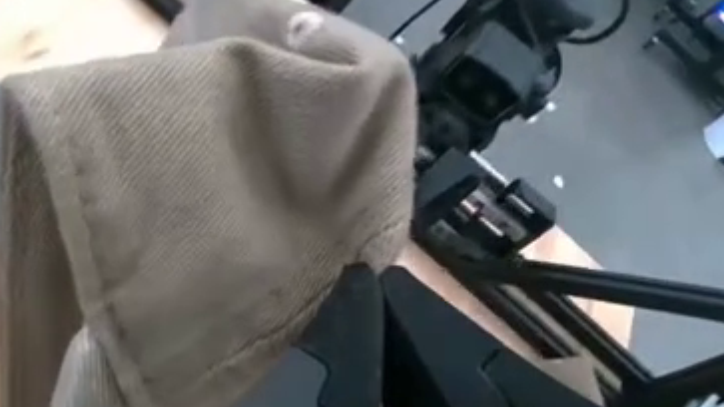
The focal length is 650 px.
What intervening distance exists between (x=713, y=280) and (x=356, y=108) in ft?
10.09

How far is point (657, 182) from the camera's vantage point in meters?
3.01

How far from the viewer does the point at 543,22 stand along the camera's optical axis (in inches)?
16.20

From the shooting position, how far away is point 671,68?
3806 mm

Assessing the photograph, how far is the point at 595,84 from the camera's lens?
3.19 meters

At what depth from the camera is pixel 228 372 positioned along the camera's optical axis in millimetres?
126

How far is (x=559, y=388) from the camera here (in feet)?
0.22

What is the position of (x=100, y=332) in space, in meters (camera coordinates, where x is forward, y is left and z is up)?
(0.117, 0.049, -0.024)

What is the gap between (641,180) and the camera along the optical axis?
2939 mm

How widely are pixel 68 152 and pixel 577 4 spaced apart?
36.7 centimetres

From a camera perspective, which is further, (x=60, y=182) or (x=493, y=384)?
(x=60, y=182)

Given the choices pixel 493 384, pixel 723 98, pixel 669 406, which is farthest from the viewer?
pixel 723 98

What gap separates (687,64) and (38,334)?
438.4 cm

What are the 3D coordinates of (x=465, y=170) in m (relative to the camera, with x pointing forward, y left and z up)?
(0.391, -0.061, 0.020)

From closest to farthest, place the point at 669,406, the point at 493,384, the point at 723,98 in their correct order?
the point at 493,384
the point at 669,406
the point at 723,98

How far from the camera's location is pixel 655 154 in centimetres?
313.8

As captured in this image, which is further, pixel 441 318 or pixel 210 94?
pixel 210 94

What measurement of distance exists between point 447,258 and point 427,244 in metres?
0.02

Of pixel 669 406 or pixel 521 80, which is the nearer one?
pixel 521 80

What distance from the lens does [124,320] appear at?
0.12 metres

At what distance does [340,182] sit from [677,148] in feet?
11.67

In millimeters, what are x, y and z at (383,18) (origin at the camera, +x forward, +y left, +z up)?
(2473, -80, 709)

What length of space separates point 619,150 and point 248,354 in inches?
121.73
